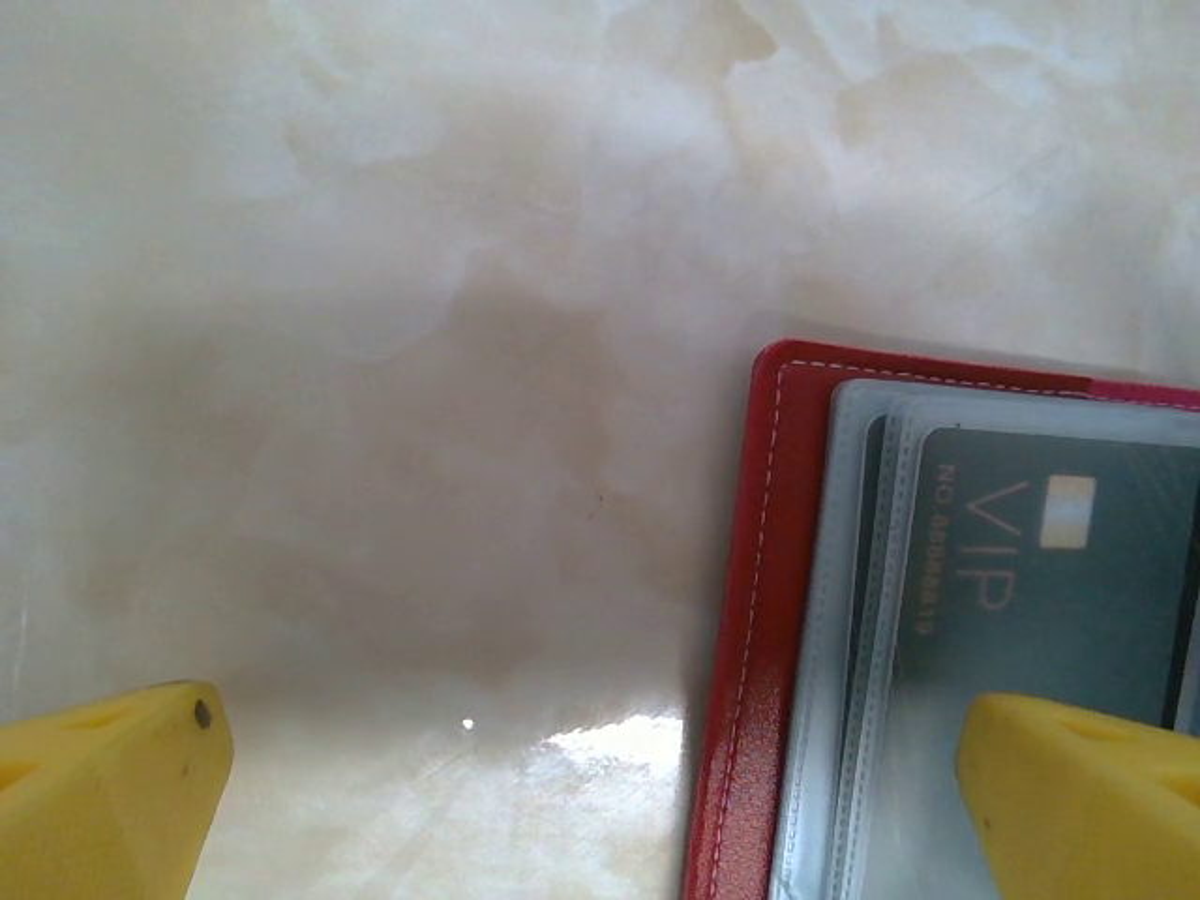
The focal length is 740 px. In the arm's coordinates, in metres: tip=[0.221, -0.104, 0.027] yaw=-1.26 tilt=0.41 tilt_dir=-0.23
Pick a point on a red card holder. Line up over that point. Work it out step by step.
Red card holder: at (797, 374)
Where the gripper would land: (567, 670)
Offset right in the image ≈ 0.033 m
Offset up in the image ≈ 0.045 m
Image right, in the arm's axes = (cos(yaw), sin(yaw)) = (cos(-1.26), sin(-1.26)) = (0.306, -0.952)
Image up, in the arm's axes = (-sin(yaw), cos(yaw)) = (0.952, 0.306)
Move = offset right * image right + offset up * image up = 0.033 * (0.306, -0.952) + 0.045 * (0.952, 0.306) = (0.053, -0.018) m
Goal = tip + move = (0.221, -0.104) + (0.053, -0.018) = (0.274, -0.122) m
Length of the move = sqrt(0.053^2 + (-0.018)^2) = 0.056 m
Lined up before moving (within 0.02 m)? 0.056 >= 0.02, so no
